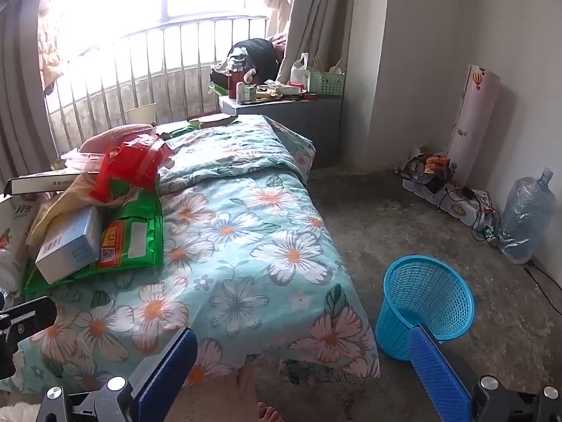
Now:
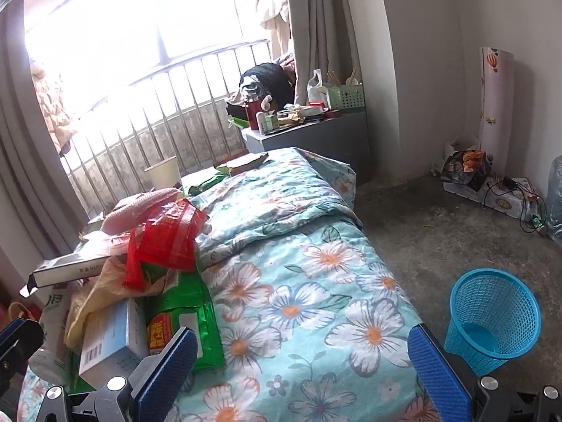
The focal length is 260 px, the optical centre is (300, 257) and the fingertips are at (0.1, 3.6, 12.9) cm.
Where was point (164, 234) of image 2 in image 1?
[134, 155]
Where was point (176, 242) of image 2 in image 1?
[143, 163]
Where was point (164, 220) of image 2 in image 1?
[137, 144]
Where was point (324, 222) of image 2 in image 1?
[271, 172]
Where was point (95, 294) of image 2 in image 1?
[64, 197]
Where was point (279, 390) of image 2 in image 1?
[204, 285]
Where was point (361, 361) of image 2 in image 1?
[278, 272]
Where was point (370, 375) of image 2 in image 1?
[284, 284]
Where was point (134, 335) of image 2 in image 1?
[91, 232]
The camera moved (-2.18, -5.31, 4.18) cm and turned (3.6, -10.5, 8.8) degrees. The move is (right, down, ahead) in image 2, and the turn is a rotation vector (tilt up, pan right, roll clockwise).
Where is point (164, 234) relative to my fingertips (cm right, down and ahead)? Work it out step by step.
In image 1: (134, 155)
Lens distortion: too large to triangulate
Depth: about 24.2 cm
Right of the camera: about -14.1 cm
Down from the camera: about -2.4 cm
From the fingertips = (right, down, depth) - fingertips = (-14.1, -2.4, 24.2) - (0.1, 3.6, 12.9) = (-14.2, -6.0, 11.3) cm
If I closed now, would that point be between the fingertips? no
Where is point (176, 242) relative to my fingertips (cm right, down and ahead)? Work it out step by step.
In image 1: (143, 163)
Lens distortion: too large to triangulate
Depth: about 24.8 cm
Right of the camera: about -12.9 cm
Down from the camera: about -1.6 cm
From the fingertips = (right, down, depth) - fingertips = (-12.9, -1.6, 24.8) - (0.1, 3.6, 12.9) = (-13.0, -5.2, 11.9) cm
If I closed now, would that point be between the fingertips? no
